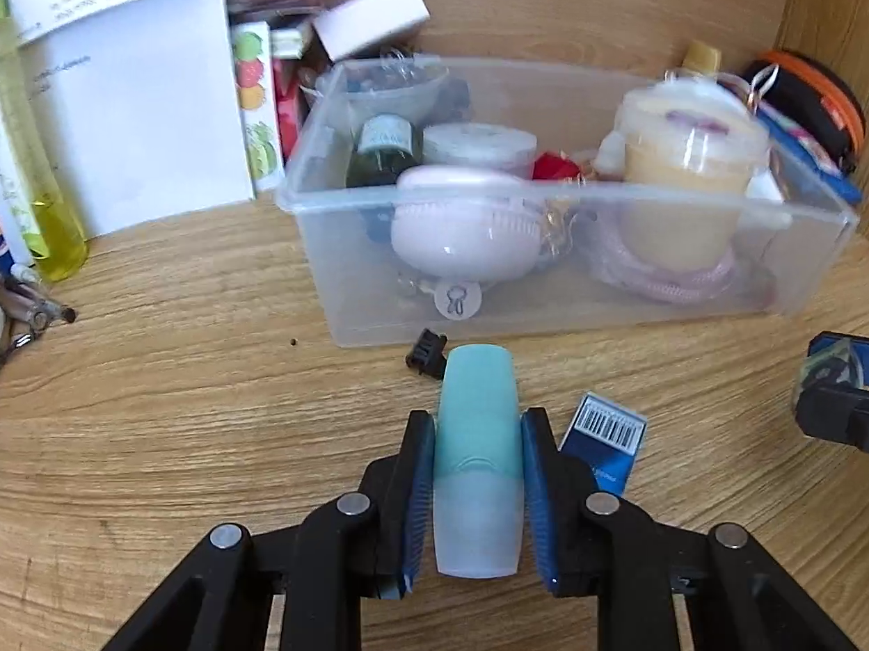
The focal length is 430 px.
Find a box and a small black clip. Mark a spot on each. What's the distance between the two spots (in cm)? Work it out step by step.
Box: at (582, 284), depth ≈ 16.2 cm
Small black clip: at (424, 357), depth ≈ 15.7 cm
Offset in the image plane ≈ 6.6 cm
Depth offset = 16.2 - 15.7 = 0.5 cm
Distance = √(offset in the image plane² + depth offset²) = √(6.6² + 0.5²) = 6.6 cm
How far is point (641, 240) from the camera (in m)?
0.145
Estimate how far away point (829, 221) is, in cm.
14.8
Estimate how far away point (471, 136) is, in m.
0.229
